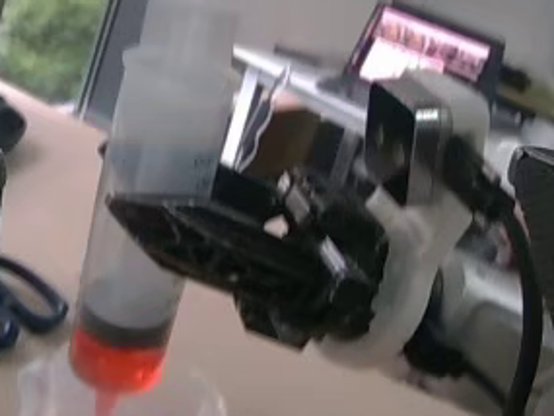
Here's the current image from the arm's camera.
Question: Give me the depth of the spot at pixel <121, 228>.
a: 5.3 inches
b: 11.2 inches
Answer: b

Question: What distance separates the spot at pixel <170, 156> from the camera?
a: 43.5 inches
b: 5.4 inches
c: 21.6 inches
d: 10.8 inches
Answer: d

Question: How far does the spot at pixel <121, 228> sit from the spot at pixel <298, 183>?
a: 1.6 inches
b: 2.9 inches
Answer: b

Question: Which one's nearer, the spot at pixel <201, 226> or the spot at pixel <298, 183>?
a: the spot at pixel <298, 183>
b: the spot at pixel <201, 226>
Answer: b

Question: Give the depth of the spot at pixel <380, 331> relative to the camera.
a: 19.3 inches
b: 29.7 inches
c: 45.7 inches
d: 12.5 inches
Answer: d

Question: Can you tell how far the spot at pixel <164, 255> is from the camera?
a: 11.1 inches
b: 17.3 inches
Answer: a

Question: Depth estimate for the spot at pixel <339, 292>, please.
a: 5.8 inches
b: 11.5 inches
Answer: b

